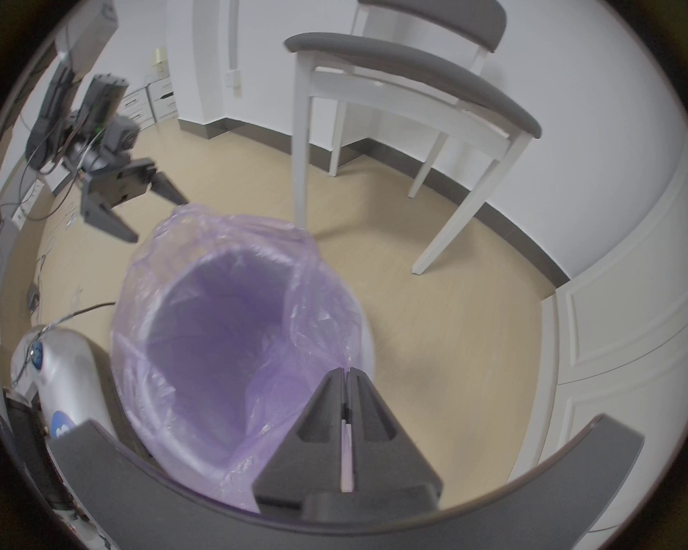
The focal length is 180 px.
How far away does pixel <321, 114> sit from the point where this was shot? About 524 millimeters.
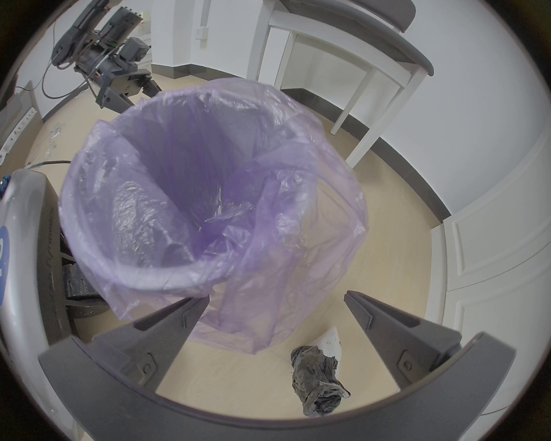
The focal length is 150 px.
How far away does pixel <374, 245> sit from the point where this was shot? About 410 millimeters.
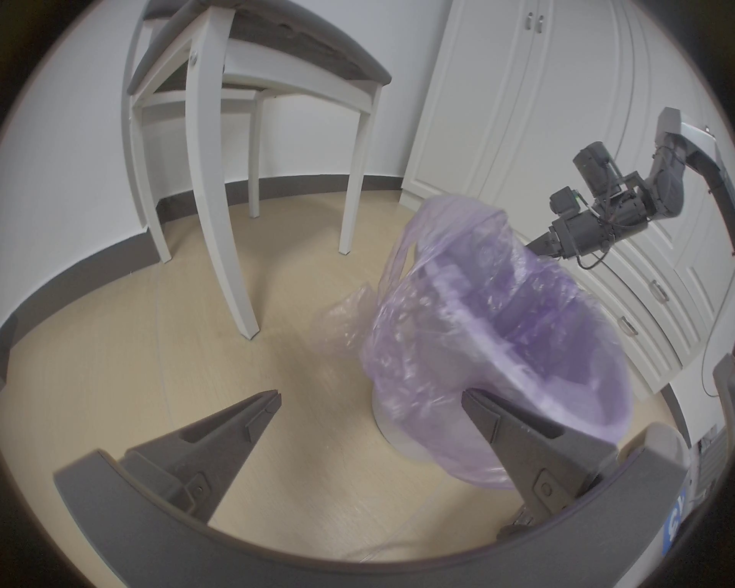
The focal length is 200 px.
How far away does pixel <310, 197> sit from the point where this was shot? About 828 millimeters.
